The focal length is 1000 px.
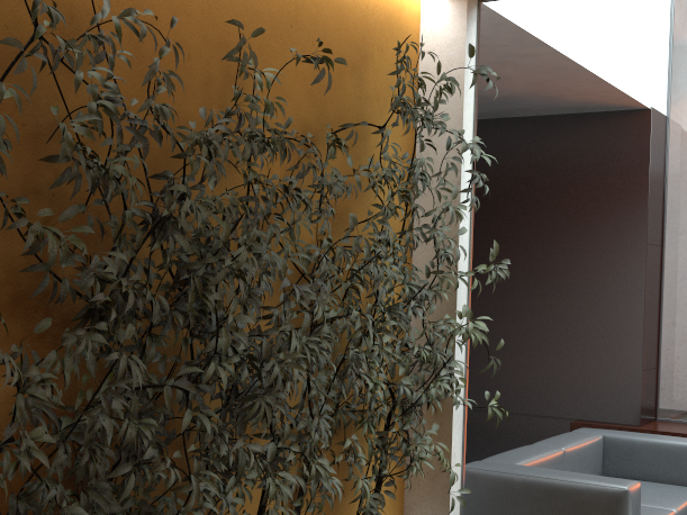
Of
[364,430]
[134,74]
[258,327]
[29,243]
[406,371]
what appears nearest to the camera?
[29,243]

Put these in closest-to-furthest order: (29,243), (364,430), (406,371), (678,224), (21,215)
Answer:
(29,243) < (21,215) < (364,430) < (406,371) < (678,224)

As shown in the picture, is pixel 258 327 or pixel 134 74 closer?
pixel 134 74

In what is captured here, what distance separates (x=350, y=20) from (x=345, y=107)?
1.24 feet

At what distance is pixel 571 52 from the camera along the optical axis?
6.02 meters

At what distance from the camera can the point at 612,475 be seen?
651 centimetres

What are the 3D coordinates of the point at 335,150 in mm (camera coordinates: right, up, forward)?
(-31, 431, 4039)

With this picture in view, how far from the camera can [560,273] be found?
25.6 ft

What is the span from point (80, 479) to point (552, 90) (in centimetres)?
504

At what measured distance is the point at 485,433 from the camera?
8095 millimetres

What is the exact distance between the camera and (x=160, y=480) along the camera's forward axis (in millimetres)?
3179

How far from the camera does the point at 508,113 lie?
7.91 meters

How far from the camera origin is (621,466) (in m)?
6.48

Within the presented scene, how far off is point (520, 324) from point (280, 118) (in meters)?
4.47

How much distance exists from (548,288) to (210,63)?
4.83 metres

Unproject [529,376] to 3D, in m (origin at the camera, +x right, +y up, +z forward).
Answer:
(1.48, -0.95, 7.90)

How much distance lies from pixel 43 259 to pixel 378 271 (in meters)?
1.54

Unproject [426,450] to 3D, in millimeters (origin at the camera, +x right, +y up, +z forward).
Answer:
(368, -854, 4371)

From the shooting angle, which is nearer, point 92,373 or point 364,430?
point 92,373

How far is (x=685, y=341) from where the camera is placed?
7.72 meters

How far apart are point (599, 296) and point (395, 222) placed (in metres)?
3.39

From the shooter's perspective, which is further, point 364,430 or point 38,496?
point 364,430

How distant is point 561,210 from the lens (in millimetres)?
7821
